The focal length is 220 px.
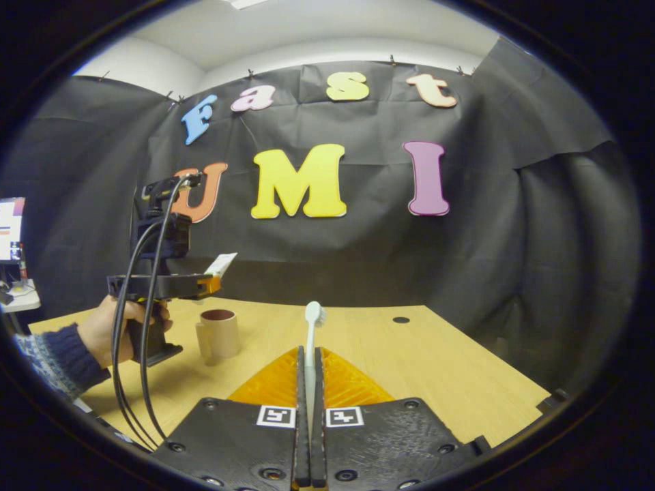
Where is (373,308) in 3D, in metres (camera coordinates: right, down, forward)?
(0.163, 0.248, 0.725)

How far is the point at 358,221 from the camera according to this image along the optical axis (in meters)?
0.728

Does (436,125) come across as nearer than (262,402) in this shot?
No

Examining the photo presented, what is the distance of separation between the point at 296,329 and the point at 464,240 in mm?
640

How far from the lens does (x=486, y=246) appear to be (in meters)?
0.644

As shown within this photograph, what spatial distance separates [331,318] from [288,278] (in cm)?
24.3

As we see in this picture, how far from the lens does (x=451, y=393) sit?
9.06 inches

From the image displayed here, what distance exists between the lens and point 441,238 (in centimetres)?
68.4

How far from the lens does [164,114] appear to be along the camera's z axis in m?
0.893

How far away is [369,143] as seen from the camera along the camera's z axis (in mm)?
730

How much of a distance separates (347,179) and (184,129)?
3.373 ft

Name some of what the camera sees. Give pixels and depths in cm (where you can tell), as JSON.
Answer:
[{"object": "desktop", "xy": [421, 361], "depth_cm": 35.0}, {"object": "toothpaste", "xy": [221, 264]}, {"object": "screen", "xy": [8, 228]}, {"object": "white toothbrush", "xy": [314, 320]}, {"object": "beige cup", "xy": [218, 334], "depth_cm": 33.9}]

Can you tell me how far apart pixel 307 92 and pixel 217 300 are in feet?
3.691

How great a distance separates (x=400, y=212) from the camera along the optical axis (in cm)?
69.6

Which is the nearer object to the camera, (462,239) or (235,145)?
(462,239)

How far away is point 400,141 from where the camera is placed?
0.704 m

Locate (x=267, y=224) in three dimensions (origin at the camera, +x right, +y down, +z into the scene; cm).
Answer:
(-22.3, -9.2, 79.0)

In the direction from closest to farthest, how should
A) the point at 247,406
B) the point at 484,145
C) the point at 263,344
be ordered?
the point at 247,406 → the point at 263,344 → the point at 484,145
